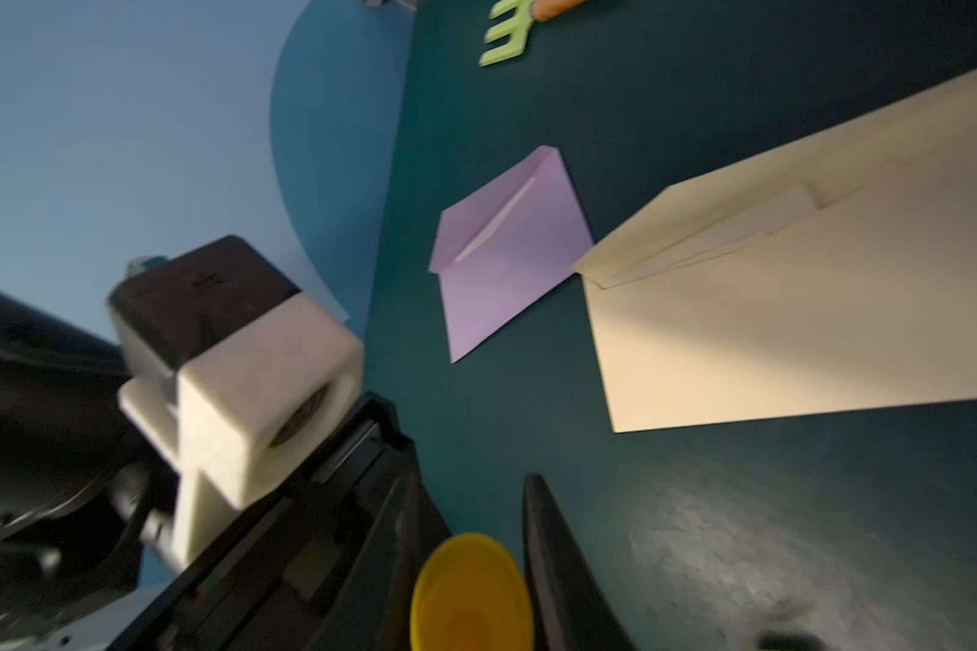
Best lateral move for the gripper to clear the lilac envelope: left.
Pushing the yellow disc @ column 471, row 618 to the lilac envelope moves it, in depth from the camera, farther
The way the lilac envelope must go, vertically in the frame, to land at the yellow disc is down.
